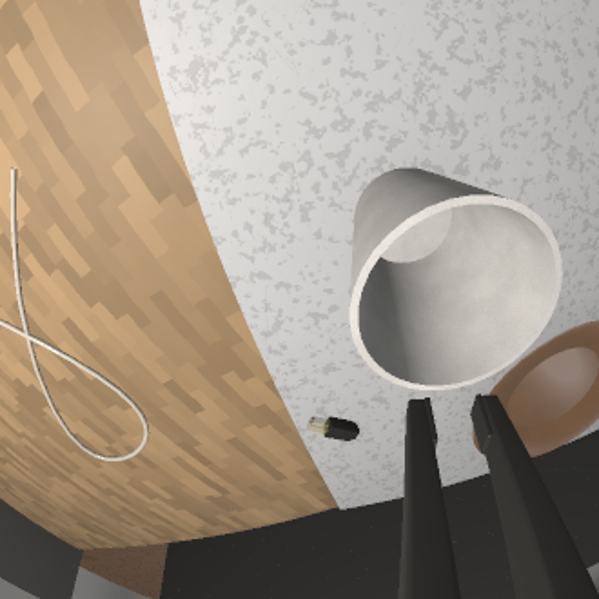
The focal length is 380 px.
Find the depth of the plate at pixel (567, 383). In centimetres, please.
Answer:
I'd estimate 28.8cm.
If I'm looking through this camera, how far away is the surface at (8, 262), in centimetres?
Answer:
Its depth is about 23.1cm.
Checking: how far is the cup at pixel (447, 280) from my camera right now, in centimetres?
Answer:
It's 19.8cm away.
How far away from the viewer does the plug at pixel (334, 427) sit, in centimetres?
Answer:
Approximately 29.1cm.
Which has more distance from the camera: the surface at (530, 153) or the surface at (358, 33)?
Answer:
My answer is the surface at (530, 153).
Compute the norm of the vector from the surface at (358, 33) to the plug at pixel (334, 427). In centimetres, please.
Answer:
It comes to 26.9cm.
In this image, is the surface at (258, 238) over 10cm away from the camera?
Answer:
Yes
